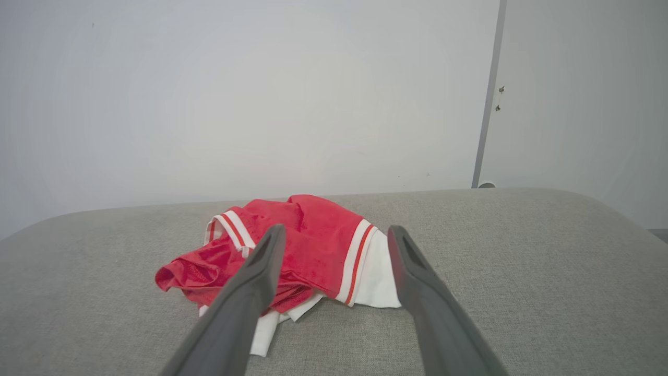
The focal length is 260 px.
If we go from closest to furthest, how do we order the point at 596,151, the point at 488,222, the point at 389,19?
the point at 488,222 → the point at 389,19 → the point at 596,151

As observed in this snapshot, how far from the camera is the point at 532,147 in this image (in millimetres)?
563

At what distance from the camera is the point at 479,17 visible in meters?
0.425

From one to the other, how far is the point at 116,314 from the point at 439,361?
0.990 feet

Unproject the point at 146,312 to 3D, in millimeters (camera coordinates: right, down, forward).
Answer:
(-175, 116, 236)

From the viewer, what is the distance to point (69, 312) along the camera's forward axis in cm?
24.7

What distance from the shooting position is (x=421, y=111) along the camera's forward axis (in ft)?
1.635

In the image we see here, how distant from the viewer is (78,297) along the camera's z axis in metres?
0.262

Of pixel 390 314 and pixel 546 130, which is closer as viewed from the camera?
pixel 390 314

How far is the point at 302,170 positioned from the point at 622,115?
69.2 cm

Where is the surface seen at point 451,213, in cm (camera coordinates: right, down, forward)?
(15.2, 3.3, 33.5)

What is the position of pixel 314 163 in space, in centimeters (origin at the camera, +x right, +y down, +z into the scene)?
(-4.1, -5.3, 56.0)

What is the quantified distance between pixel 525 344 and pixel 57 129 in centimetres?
89.7

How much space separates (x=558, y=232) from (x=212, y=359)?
0.363 metres

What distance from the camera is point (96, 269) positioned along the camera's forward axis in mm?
301

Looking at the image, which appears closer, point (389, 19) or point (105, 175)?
point (389, 19)

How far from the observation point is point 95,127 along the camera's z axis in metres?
0.557

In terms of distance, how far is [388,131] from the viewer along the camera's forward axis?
1.702 ft

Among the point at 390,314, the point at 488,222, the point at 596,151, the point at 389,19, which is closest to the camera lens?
the point at 390,314

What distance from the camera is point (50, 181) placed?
2.053 feet

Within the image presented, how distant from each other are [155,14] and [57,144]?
0.414m

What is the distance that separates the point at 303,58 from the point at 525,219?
428mm

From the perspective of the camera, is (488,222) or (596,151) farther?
(596,151)
